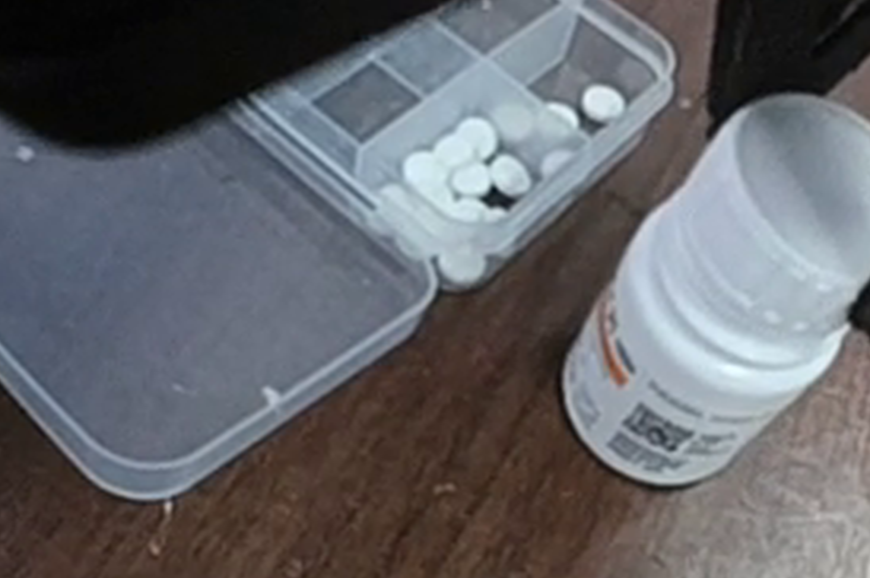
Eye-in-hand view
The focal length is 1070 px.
- Quick check: the white bottle at (x=716, y=325) wider than 15 millimetres?
- yes
- Need depth of the pill organizer at (x=166, y=300) from the camera. A rough figure will do. Tell me briefly.
- That's 169 millimetres.
